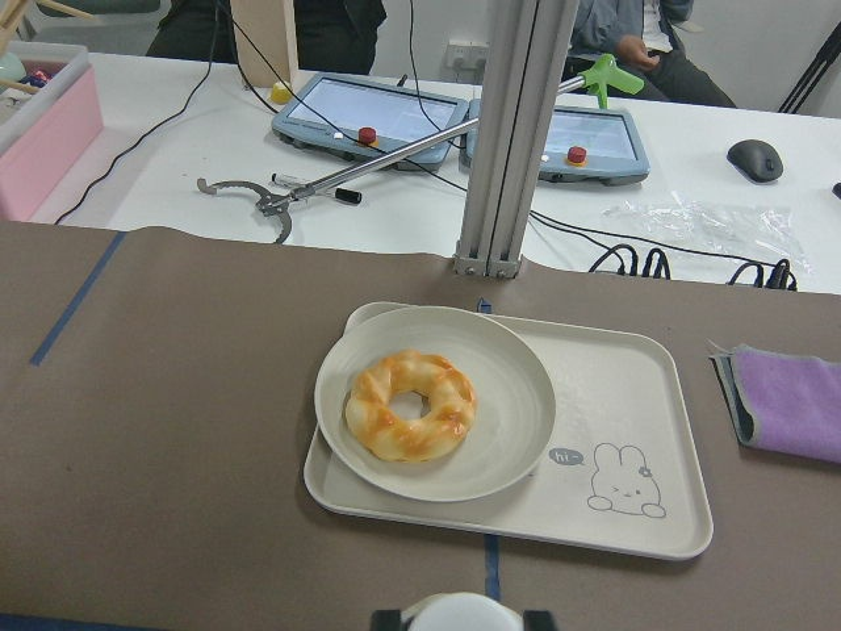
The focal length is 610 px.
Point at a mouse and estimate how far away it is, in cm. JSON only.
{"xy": [752, 157], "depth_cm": 105.8}
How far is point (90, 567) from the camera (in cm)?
41.0
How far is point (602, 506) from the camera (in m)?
0.468
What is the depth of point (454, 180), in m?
0.978
